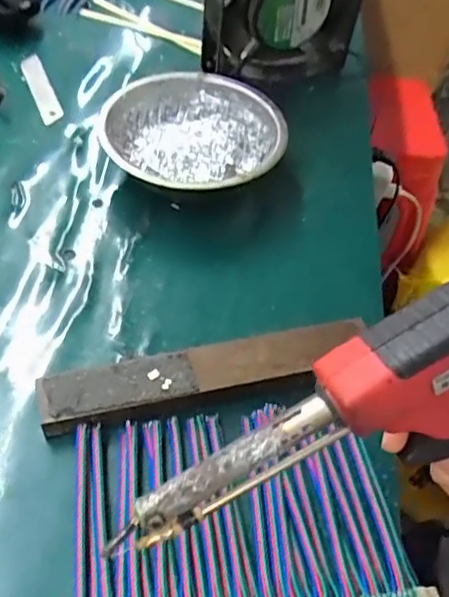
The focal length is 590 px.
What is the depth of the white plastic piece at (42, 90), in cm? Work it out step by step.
Endpoints: (27, 57), (56, 122)
Physical size ≈ 6.2 cm
Apparent size = √((56 − 27)² + (122 − 57)²) = 71 px
Depth = focal length × physical size / apparent size = 590 × 6.2 / 71 = 51.5 cm
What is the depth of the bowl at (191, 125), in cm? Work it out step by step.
Endpoints: (96, 128), (287, 128)
Physical size ≈ 13.8 cm
Apparent size = 287 − 96 = 191 px
Depth = focal length × physical size / apparent size = 590 × 13.8 / 191 = 42.6 cm
